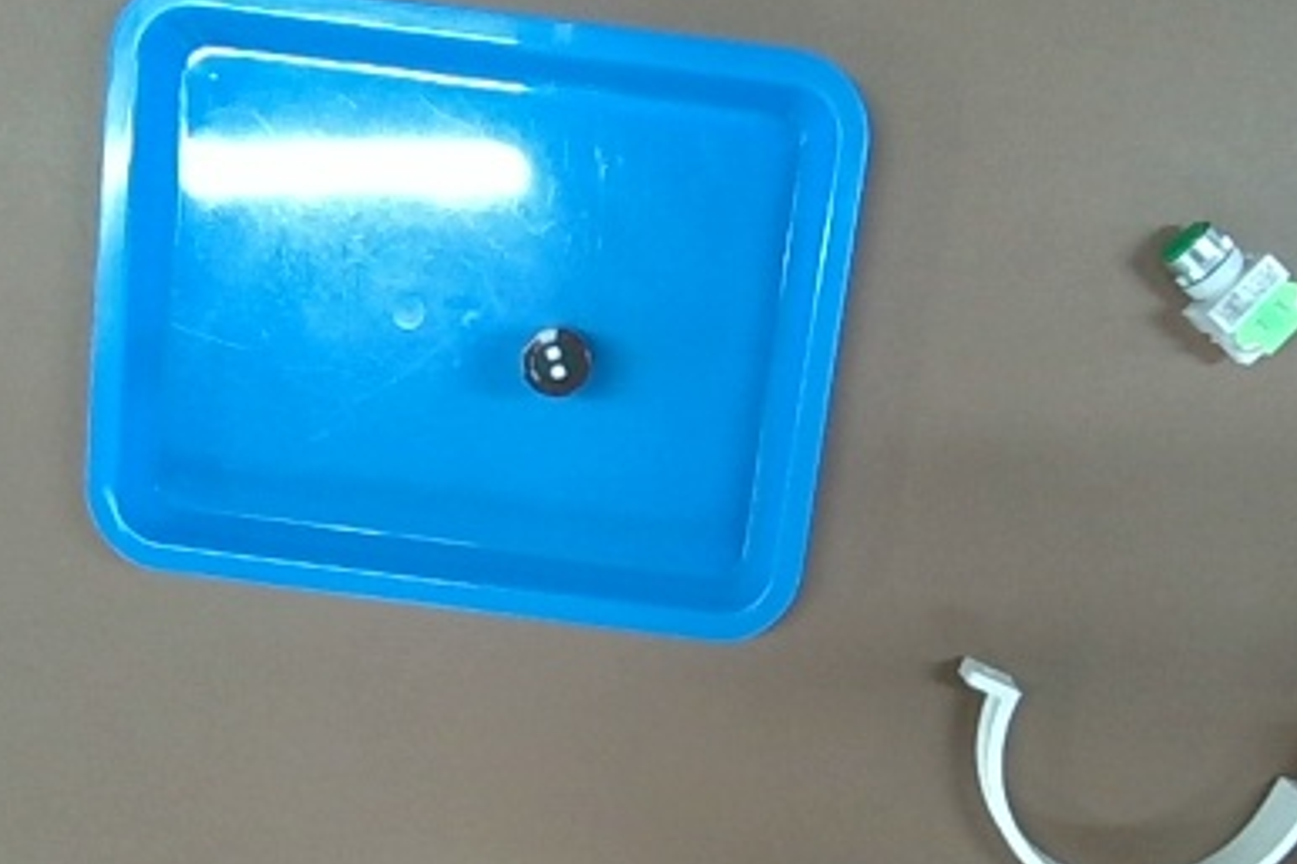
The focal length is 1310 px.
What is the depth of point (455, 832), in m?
0.66
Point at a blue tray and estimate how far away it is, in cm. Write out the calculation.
Location: (364, 189)
Edges: (99, 262), (836, 354)
Apparent size = √((836 - 99)² + (354 - 262)²) = 743 px
Real size ≈ 33.3 cm
Depth = focal length × real size / apparent size = 1310 × 33.3 / 743 = 58.7 cm
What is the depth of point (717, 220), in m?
0.60
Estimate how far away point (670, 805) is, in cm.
65.2
